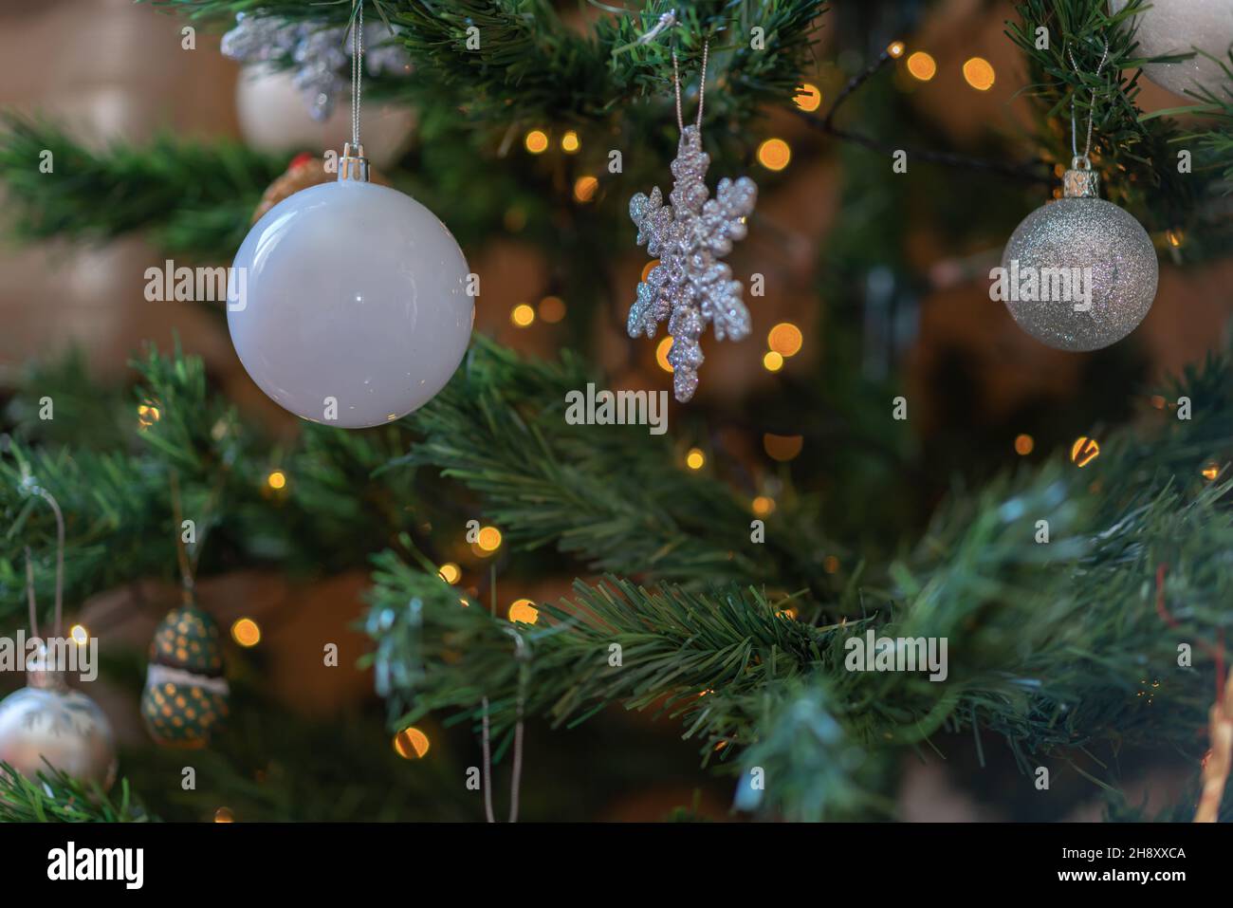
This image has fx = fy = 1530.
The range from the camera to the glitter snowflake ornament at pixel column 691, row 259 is fifty-one centimetres.
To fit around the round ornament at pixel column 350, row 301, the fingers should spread eight centimetres.
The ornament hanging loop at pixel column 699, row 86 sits fifty-two centimetres from the camera.
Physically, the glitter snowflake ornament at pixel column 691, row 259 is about eleven centimetres in length.
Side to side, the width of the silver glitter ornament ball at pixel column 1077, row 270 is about five centimetres.
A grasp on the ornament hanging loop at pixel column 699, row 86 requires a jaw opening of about one centimetre.
